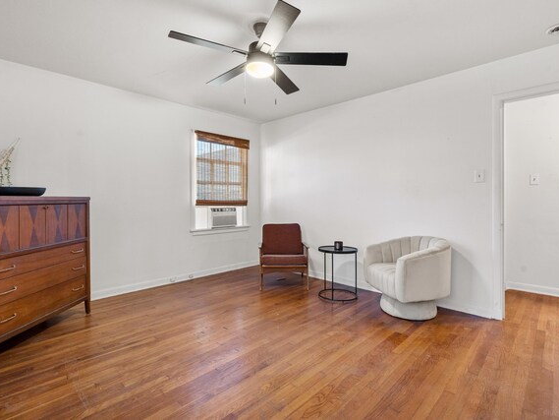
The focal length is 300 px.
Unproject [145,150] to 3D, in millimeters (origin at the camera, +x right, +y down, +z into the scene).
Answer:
(-1816, -804, 4155)

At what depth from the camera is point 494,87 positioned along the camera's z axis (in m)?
2.97

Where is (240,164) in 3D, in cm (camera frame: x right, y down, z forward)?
(-68, -79, 530)

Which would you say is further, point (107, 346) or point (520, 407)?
point (107, 346)

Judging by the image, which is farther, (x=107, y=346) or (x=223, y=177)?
(x=223, y=177)

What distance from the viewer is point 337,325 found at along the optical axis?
2.88m

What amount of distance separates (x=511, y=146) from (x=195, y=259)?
15.6 feet

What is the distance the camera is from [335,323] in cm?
293

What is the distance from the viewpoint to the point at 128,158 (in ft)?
13.1

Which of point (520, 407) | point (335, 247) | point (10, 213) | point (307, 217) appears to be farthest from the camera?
point (307, 217)

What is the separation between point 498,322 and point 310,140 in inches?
131

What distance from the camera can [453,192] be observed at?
128 inches

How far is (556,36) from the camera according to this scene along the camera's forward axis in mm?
2497

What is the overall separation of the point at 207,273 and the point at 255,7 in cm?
375

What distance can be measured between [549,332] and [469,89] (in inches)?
97.5

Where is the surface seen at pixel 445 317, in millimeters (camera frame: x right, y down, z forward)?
(1719, 1107, 3050)

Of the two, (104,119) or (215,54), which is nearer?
(215,54)

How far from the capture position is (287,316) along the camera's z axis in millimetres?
3114

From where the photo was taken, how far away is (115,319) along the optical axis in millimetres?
3098

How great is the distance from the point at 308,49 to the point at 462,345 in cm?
293

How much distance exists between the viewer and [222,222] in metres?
5.06

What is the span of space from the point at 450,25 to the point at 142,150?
3.73 metres

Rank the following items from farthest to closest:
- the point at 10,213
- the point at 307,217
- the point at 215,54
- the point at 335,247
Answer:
the point at 307,217
the point at 335,247
the point at 215,54
the point at 10,213
